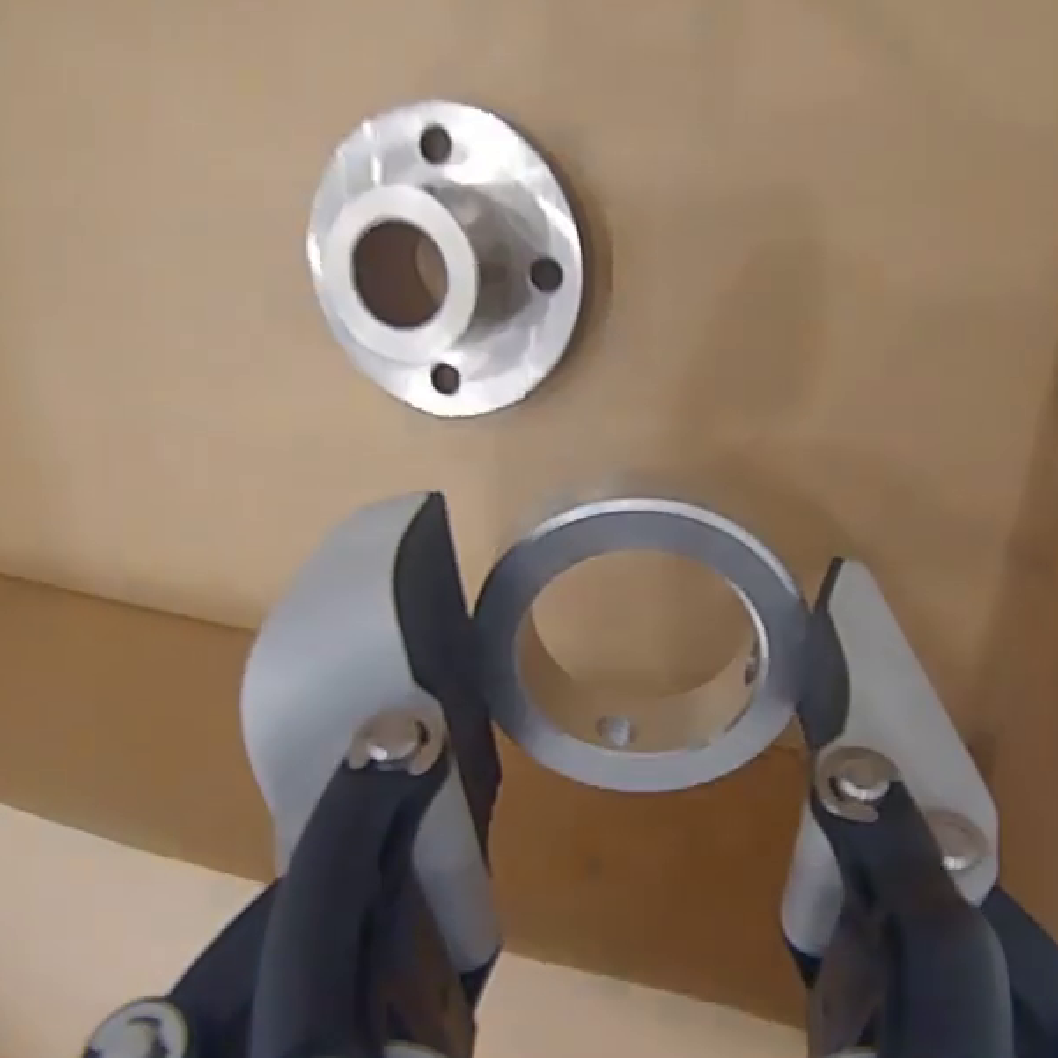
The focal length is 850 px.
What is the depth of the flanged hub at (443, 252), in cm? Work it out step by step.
True span ≈ 5.7 cm
Edges: (391, 111), (503, 410)
Span in pixels = √((503 − 391)² + (410 − 111)²) = 319 px
Depth = focal length × true span ÷ span in pixels = 850 × 5.7 ÷ 319 = 15.2 cm
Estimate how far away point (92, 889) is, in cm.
18.0
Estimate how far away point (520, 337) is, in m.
0.161
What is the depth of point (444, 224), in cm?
14.5
